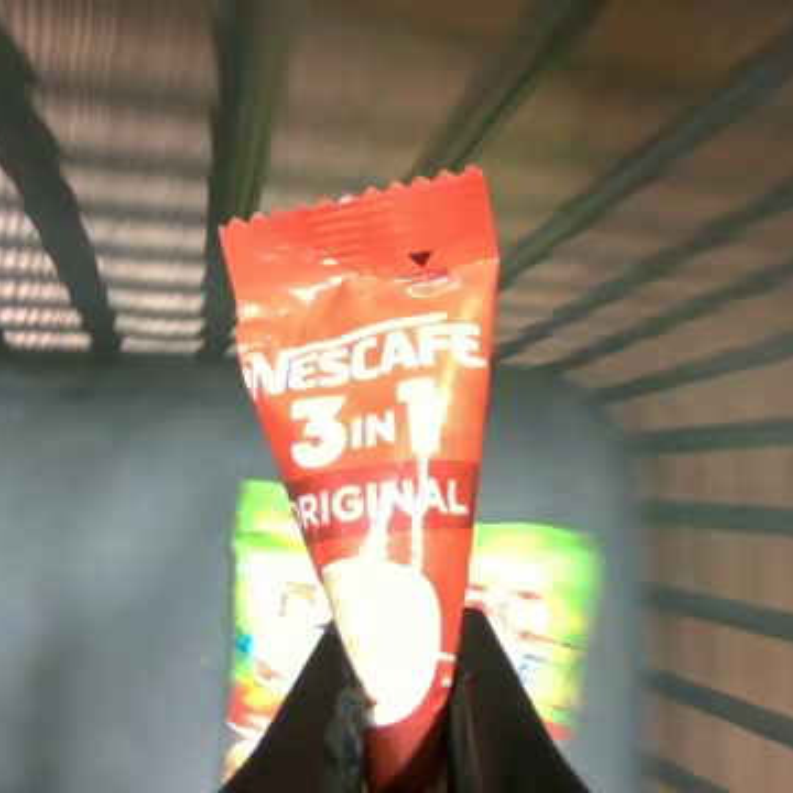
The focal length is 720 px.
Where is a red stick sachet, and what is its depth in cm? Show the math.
Pixel: (364, 274)
Edge pixels: (349, 200), (444, 709)
Size in the image = sqrt((444 - 349)^2 + (709 - 200)^2) = 518 px
True size: about 5.7 cm
Distance from the camera = focal length * true size / size in the image = 720 * 5.7 / 518 = 7.9 cm
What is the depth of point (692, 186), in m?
0.16
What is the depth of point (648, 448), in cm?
30.4
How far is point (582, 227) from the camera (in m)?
0.18
